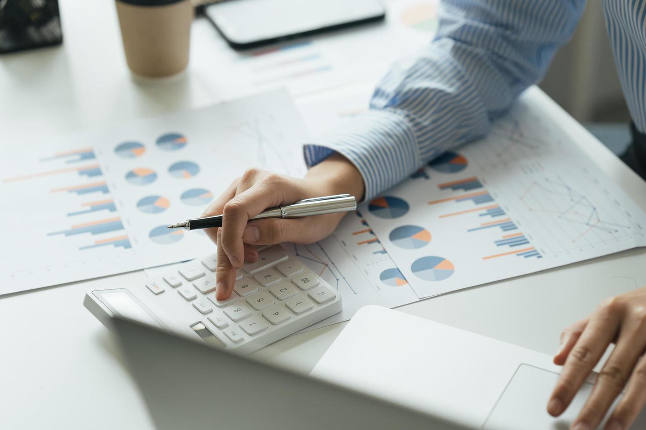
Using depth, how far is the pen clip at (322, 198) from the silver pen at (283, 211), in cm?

3 centimetres

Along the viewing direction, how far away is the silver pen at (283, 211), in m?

0.68 metres

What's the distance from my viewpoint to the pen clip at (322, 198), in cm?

69 centimetres

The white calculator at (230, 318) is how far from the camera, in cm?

63 centimetres

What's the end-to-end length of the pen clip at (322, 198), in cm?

4 centimetres

